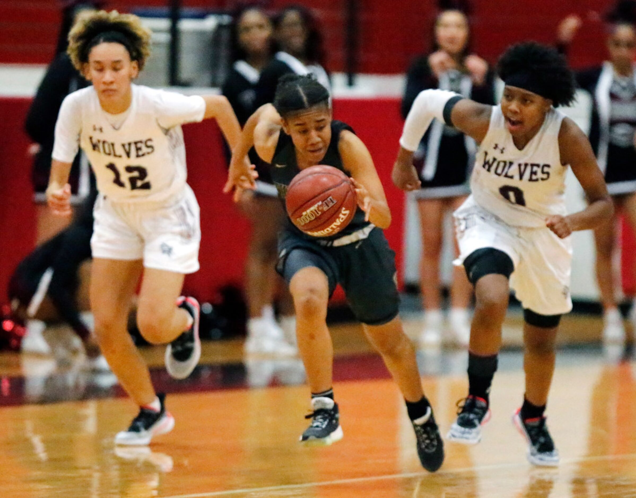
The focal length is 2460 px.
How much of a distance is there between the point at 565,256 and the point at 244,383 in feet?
14.4

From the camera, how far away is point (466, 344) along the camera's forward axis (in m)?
18.2

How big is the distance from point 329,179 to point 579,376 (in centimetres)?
665

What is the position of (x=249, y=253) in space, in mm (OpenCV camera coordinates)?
(-494, 30, 17734)

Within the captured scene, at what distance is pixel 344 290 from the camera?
10.9m

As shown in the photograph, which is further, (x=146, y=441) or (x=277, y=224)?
(x=277, y=224)

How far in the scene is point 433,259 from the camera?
18.2 meters

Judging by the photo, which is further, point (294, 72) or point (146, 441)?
point (294, 72)

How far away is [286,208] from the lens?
33.6ft

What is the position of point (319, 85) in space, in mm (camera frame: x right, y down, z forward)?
(5, -699, 10516)

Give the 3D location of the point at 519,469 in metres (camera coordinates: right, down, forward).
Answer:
(0.93, 1.02, 11.37)

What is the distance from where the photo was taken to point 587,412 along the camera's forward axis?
13969 millimetres

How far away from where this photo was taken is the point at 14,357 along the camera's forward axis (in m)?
17.2

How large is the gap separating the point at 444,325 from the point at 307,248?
34.3 ft

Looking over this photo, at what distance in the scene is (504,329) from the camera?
20562mm

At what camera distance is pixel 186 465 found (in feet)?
36.9

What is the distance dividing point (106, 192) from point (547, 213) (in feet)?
7.30

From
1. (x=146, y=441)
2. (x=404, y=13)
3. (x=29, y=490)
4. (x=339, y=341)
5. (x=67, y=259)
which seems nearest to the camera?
(x=29, y=490)

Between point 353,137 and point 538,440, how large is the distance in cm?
193

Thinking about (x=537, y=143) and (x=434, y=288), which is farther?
(x=434, y=288)

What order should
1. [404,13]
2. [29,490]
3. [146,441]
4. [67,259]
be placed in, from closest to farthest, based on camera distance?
[29,490]
[146,441]
[67,259]
[404,13]

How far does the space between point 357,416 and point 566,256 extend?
8.27 ft

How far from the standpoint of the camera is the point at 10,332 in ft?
57.9
